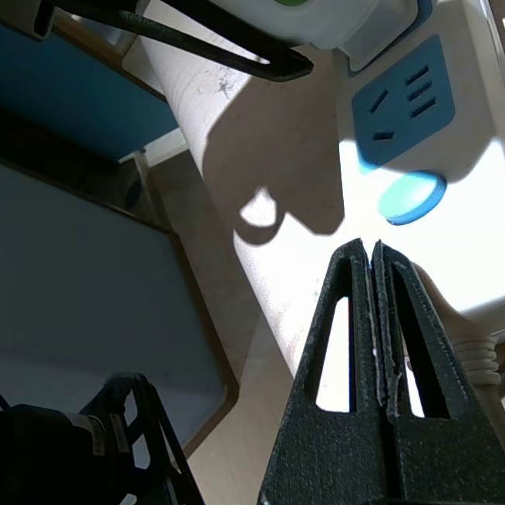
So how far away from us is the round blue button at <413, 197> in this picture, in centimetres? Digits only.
13.3
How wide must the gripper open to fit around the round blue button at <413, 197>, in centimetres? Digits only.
1.7
